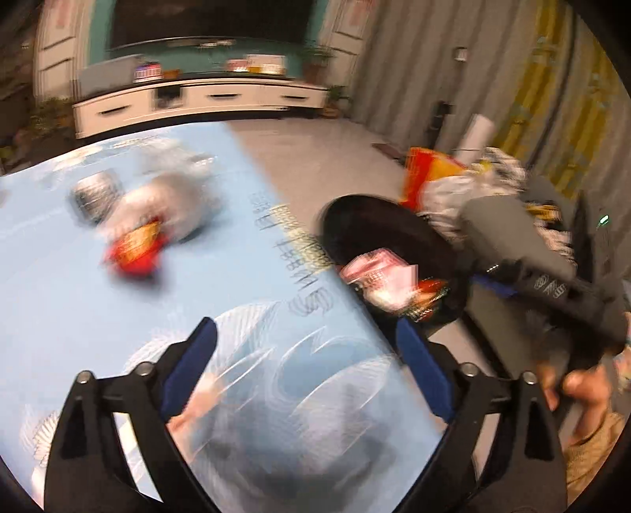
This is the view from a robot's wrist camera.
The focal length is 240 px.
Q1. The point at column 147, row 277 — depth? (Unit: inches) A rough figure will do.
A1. Close to 7 in.

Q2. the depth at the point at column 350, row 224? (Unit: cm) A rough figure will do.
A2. Its depth is about 36 cm.

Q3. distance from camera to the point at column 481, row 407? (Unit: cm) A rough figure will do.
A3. Around 5 cm.

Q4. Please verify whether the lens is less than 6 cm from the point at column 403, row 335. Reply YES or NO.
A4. NO

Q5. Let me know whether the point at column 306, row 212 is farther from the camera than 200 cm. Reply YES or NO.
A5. NO

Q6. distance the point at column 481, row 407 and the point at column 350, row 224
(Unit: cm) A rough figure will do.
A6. Around 32 cm.

